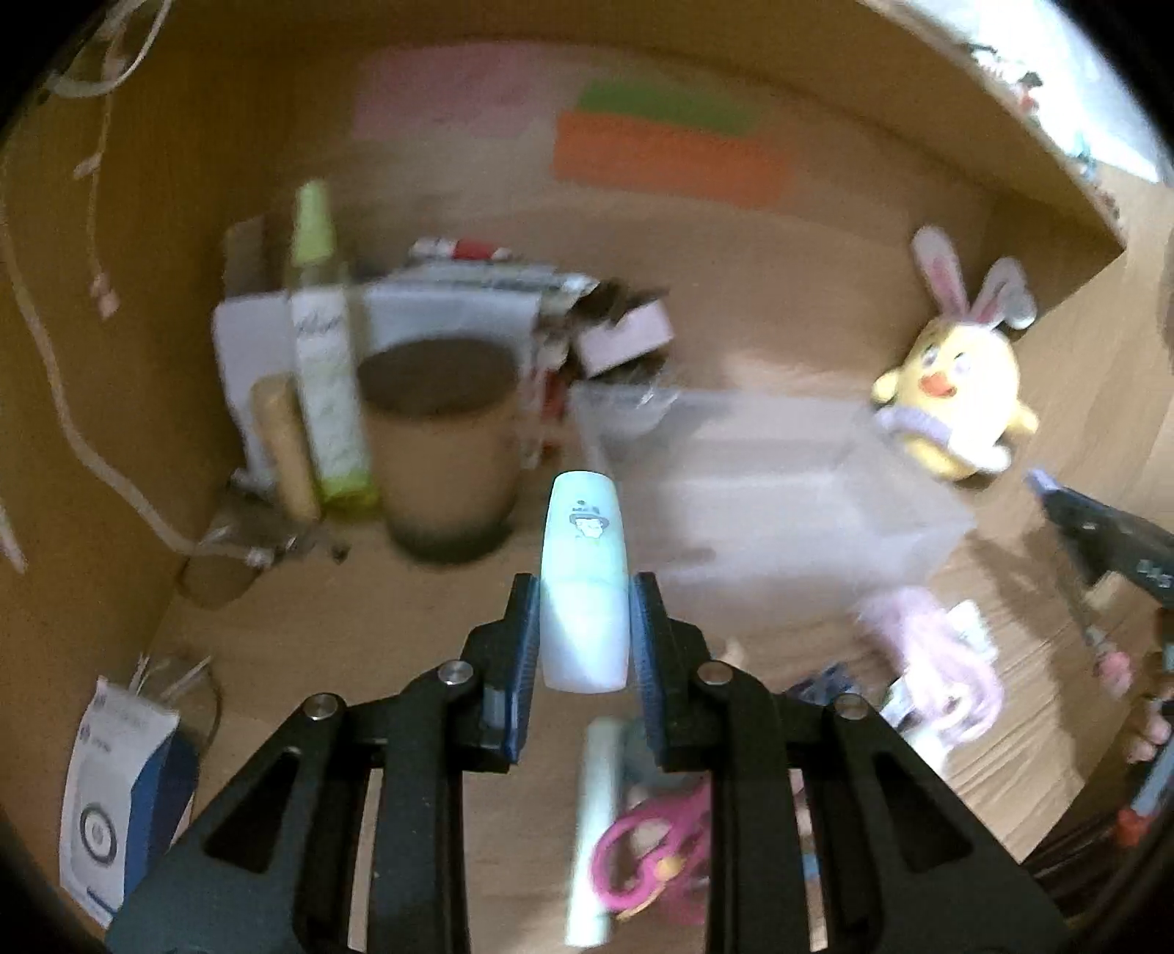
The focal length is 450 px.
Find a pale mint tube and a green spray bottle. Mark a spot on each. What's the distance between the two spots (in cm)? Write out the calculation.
Pale mint tube: pixel (585, 580), depth ≈ 11.2 cm
Green spray bottle: pixel (323, 353), depth ≈ 21.1 cm
Gap across the image ≈ 17.1 cm
Depth gap = 21.1 - 11.2 = 9.9 cm
Total distance = sqrt(gap across the image^2 + depth gap^2) = sqrt(17.1^2 + 9.9^2) = 19.8 cm
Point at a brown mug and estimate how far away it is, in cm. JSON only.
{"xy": [441, 448], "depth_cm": 20.9}
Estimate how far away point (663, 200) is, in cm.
33.5
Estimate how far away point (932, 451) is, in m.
0.367
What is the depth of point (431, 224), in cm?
32.3
